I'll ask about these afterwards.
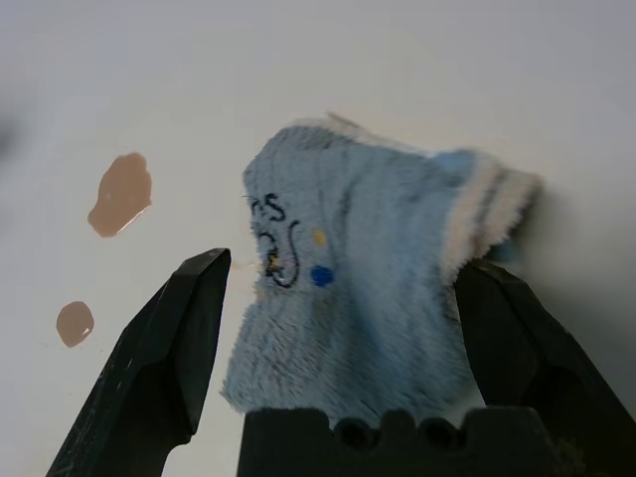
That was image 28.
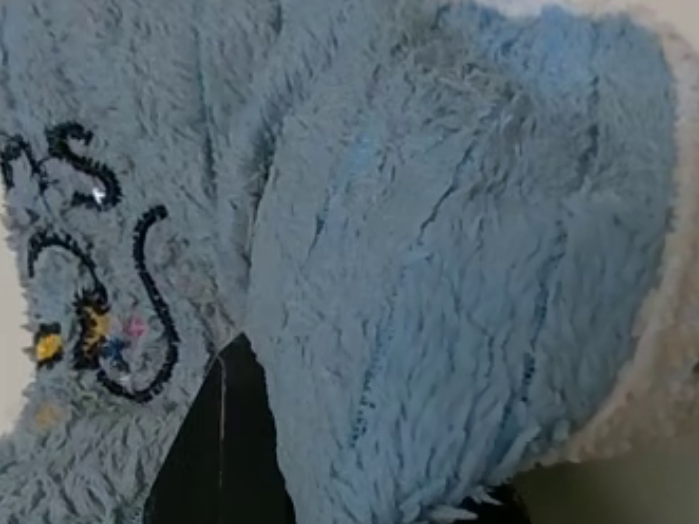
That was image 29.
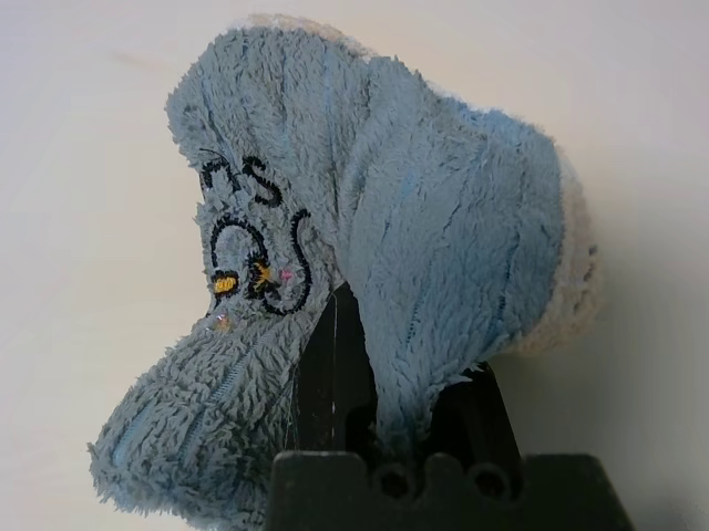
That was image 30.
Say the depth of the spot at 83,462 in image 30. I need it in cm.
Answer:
13.0 centimeters
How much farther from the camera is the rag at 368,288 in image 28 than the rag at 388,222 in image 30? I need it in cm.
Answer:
7.6 centimeters
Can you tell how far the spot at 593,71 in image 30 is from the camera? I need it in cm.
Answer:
13.8 centimeters
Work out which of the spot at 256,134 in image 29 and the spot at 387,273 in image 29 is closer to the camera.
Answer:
the spot at 387,273 in image 29
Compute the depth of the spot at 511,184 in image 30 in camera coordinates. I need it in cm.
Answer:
8.3 centimeters
